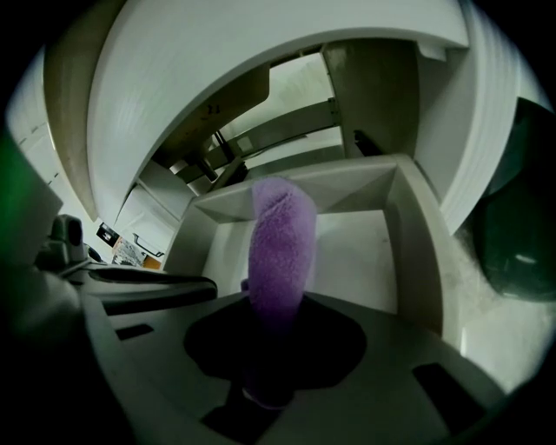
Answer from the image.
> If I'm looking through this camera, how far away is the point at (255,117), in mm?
365 mm
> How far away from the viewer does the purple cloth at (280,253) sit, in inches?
2.9 in
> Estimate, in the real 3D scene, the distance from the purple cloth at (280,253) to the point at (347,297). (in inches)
2.9 in
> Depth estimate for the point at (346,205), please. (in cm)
11.6 cm
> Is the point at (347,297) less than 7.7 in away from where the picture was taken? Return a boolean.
True
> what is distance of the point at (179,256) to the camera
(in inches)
5.5 in
